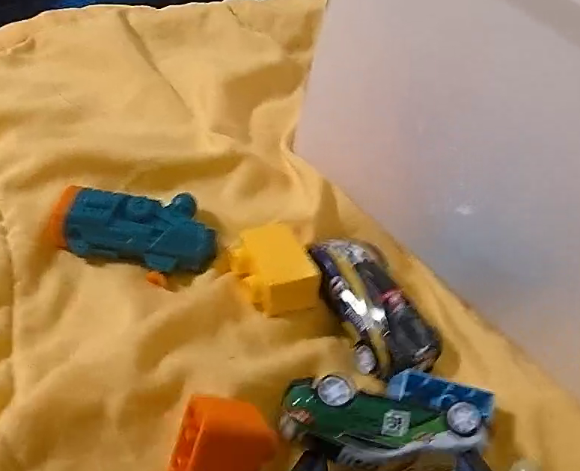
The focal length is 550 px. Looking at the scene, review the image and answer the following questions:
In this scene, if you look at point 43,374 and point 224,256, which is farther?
point 224,256

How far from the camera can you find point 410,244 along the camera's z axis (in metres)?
0.23

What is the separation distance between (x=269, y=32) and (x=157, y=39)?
6.9 cm

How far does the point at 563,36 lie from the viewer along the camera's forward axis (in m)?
0.14

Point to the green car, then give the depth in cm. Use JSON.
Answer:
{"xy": [379, 425], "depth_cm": 13.8}

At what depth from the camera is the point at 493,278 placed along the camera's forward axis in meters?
0.20

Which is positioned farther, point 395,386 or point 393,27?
point 393,27

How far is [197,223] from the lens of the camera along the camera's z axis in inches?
8.14

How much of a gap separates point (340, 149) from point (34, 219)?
13.1 centimetres

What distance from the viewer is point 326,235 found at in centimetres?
22.1

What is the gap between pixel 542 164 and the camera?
0.557 feet

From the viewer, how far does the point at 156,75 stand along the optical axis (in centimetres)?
29.3

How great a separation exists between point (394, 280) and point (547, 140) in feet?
0.24

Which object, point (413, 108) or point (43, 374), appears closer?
point (43, 374)

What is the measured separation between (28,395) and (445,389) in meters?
0.13

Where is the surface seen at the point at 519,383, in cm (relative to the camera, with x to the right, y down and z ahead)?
(8.6, 5.4, 19.1)

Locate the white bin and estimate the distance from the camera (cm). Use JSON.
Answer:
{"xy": [548, 191], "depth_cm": 17.1}

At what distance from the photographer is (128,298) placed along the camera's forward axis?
0.632 feet

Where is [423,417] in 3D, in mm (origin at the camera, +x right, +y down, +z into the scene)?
(36, 49, 143)
